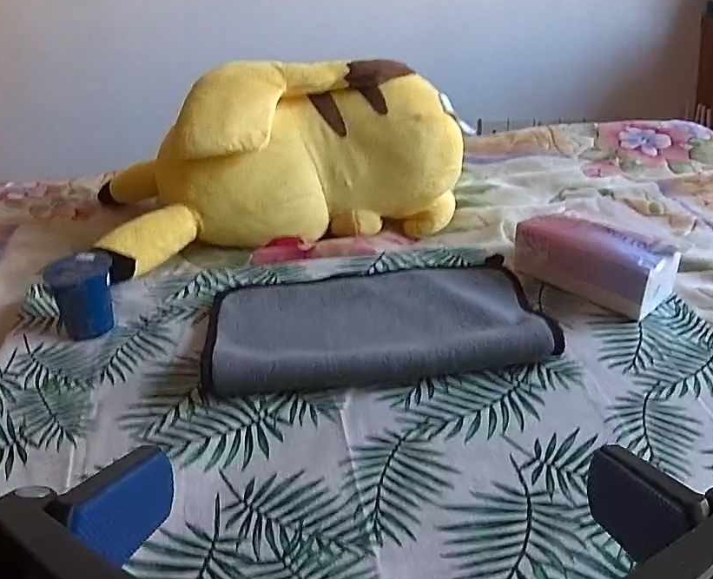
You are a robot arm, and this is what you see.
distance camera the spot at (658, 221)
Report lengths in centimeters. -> 83.6 centimeters
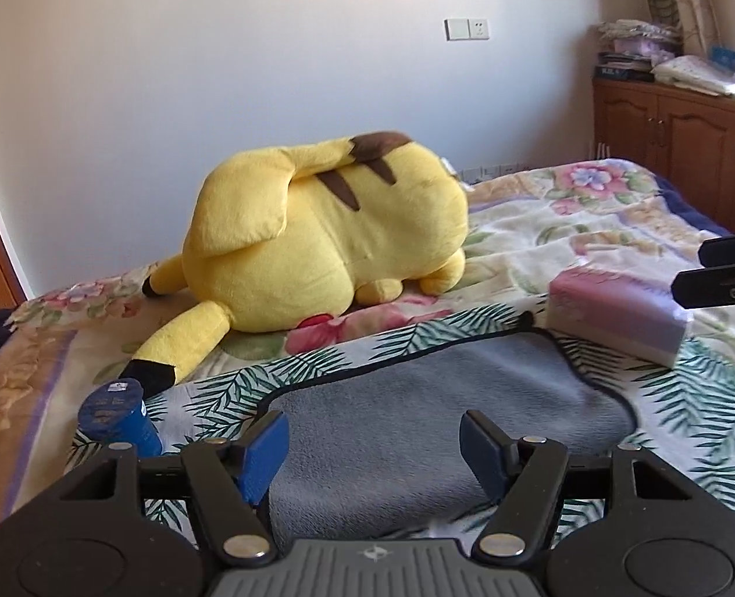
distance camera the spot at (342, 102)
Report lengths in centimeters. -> 142.1 centimeters
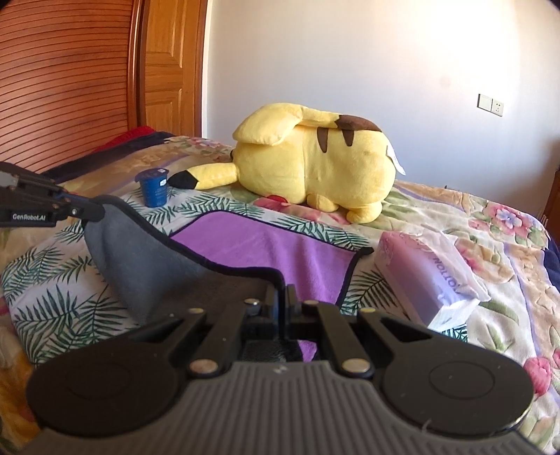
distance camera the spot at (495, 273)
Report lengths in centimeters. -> 39.4 centimeters
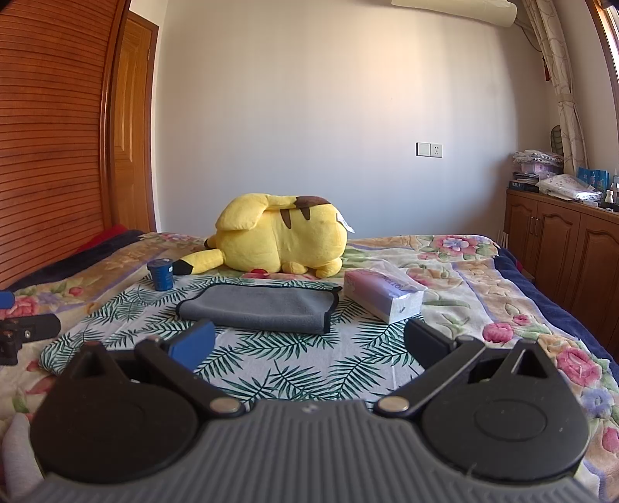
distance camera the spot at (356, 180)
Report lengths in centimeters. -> 173.8 centimeters
